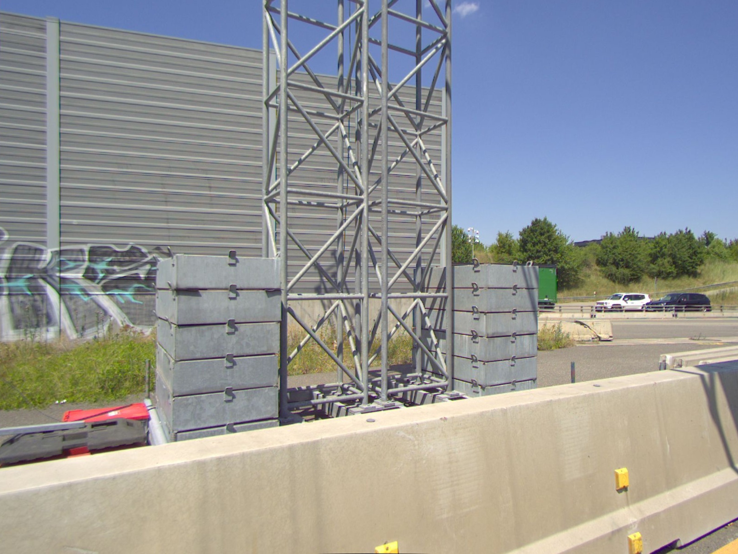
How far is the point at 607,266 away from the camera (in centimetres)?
6658

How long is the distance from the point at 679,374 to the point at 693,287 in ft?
251

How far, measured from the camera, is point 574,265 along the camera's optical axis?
205ft

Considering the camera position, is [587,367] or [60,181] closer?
[587,367]

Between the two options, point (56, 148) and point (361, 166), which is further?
point (56, 148)

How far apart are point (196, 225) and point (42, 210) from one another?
2712mm

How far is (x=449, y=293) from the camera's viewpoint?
5.01 m

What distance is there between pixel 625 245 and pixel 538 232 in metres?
16.7

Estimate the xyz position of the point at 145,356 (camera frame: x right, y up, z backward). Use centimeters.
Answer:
(-335, -115, -688)

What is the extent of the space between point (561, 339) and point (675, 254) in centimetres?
7536

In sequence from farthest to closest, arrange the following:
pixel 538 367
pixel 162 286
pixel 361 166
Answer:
1. pixel 538 367
2. pixel 361 166
3. pixel 162 286

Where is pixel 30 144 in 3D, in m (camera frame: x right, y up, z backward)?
(-6.30, 2.37, -8.59)

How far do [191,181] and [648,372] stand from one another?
9079 millimetres

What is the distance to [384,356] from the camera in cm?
848

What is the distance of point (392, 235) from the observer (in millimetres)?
10357

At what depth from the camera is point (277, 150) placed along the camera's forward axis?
12.9ft

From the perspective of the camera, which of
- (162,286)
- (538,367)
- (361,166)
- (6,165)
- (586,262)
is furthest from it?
(586,262)

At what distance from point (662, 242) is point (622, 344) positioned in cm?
7629

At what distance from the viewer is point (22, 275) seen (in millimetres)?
8551

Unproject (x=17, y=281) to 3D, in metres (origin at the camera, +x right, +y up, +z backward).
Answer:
(-6.53, -0.08, -8.58)

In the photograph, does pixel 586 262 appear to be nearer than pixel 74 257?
No

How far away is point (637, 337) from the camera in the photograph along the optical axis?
1201cm

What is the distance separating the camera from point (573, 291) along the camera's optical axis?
62.1 meters
